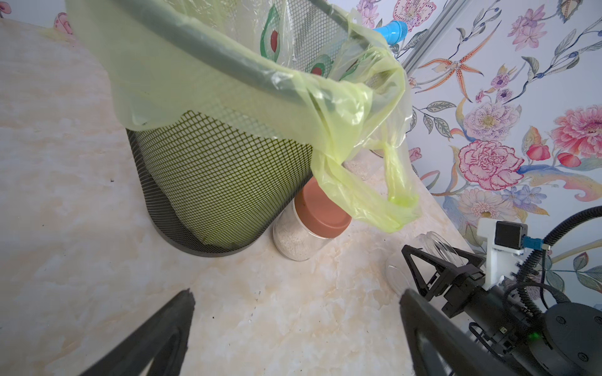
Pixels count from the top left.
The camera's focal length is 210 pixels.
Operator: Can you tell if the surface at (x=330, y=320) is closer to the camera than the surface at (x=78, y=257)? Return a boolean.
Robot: False
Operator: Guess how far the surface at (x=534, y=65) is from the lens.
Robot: 0.549 metres.
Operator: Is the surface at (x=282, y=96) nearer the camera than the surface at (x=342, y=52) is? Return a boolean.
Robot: True
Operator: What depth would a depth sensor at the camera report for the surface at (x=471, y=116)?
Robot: 0.661 metres.
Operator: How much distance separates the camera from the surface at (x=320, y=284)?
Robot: 0.340 metres.
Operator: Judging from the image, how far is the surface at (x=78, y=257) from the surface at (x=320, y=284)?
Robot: 0.308 metres.
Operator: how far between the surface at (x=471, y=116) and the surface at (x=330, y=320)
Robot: 0.720 metres.
